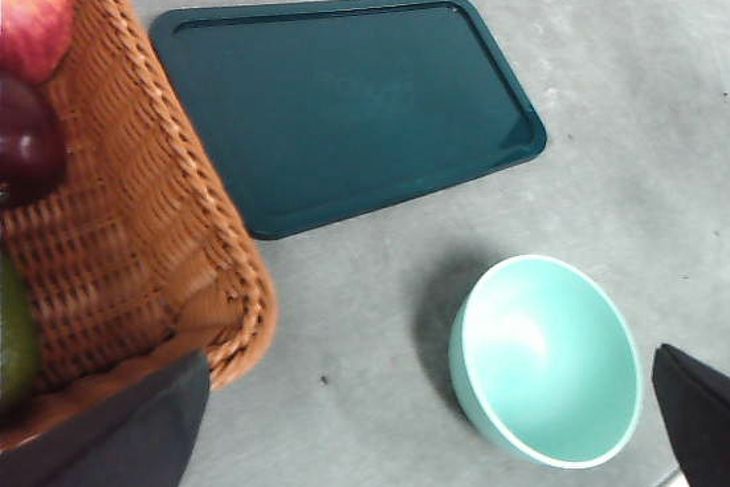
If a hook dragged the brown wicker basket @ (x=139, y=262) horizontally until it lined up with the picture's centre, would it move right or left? right
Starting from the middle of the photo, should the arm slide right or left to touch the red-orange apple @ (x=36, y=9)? left
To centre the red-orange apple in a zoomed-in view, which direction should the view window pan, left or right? left
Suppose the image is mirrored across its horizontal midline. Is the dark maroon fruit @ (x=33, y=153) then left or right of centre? left
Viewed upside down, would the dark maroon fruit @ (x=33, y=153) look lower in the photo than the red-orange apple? no
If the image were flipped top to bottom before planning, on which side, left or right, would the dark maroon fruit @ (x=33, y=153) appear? left
